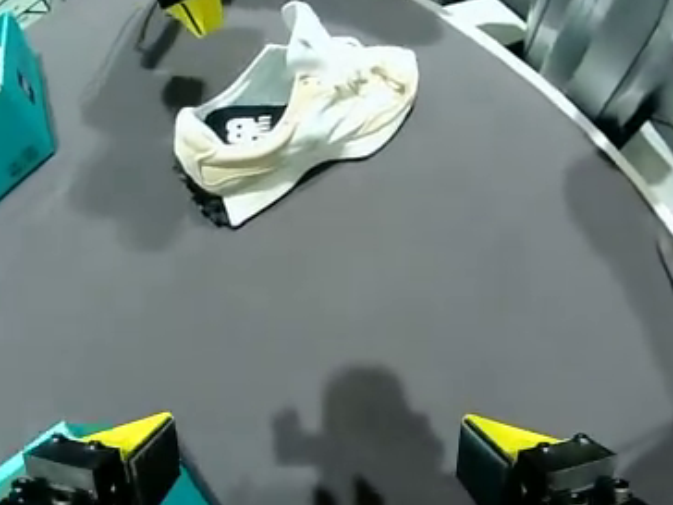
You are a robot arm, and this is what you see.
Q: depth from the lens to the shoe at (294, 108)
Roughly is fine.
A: 314 mm
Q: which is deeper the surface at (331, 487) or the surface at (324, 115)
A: The surface at (324, 115)
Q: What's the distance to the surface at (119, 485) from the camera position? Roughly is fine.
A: 61 mm
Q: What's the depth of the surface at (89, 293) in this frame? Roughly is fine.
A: 346 mm
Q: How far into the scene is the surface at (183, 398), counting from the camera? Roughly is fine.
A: 307 mm
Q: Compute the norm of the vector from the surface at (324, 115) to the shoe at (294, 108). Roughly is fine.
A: 35 mm
